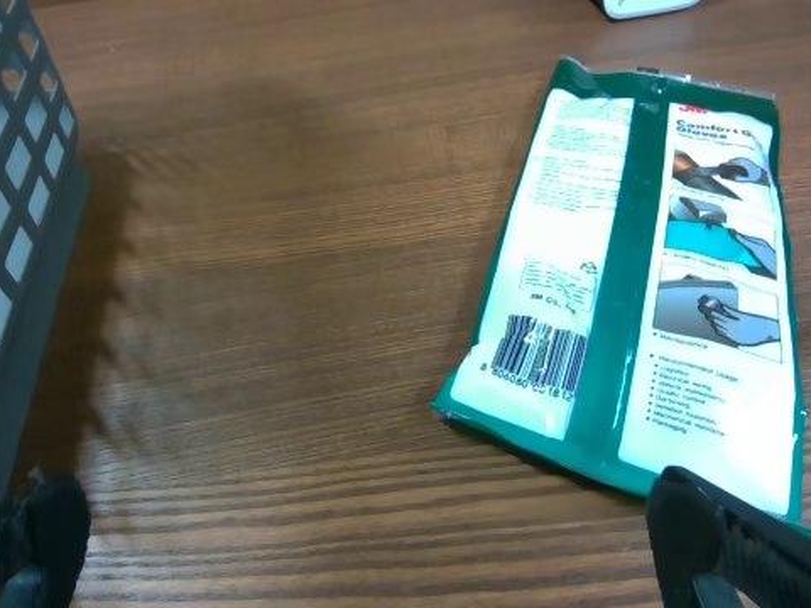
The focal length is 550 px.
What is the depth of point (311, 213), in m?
0.323
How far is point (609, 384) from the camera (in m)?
0.226
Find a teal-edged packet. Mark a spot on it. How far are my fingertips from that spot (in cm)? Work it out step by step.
Where the fingertips would meet: at (366, 499), depth ~ 9.5 cm
Teal-edged packet: at (627, 372), depth ~ 22.8 cm
Ahead = object depth - fingertip depth = 22.8 - 9.5 = 13.3 cm
Right of the fingertips ~ 10.8 cm
Down from the fingertips ~ -0.6 cm
Total distance = sqrt(ahead**2 + right**2 + down**2) = sqrt(13.3**2 + 10.8**2 + (-0.6)**2) = 17.1 cm
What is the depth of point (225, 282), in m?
0.296
